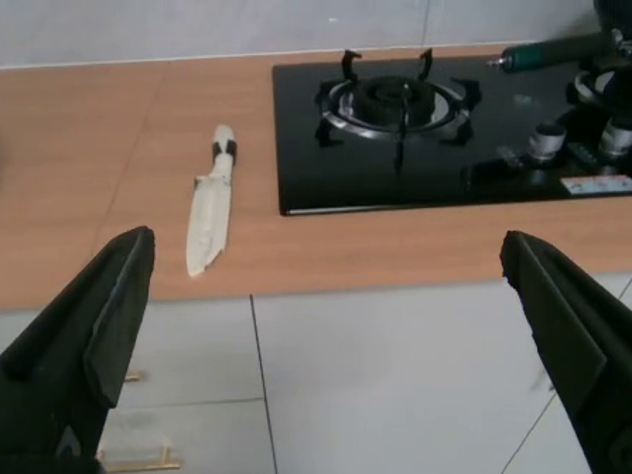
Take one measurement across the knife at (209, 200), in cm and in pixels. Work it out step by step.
True size ≈ 4.4 cm
Edges: (192, 198), (230, 203)
Apparent size = √((230 - 192)² + (203 - 198)²) = 38 px
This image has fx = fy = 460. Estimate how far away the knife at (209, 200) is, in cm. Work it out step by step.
Distance from the camera = focal length × true size / apparent size = 460 × 4.4 / 38 = 53.3 cm
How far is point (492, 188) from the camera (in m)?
0.523
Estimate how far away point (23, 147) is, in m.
0.620
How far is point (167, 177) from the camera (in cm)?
55.4
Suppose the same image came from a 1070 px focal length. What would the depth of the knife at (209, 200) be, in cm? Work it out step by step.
Distance from the camera = focal length × true size / apparent size = 1070 × 4.4 / 38 = 123.9 cm
